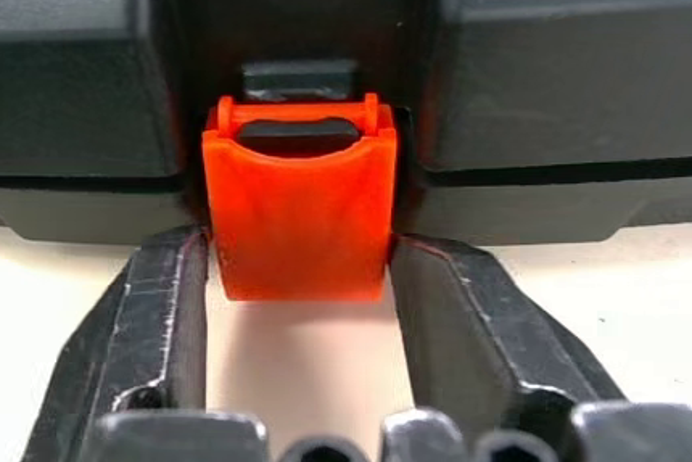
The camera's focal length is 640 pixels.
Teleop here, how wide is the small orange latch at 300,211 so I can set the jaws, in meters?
0.026 m.
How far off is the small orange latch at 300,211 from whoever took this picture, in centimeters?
9.0 cm.
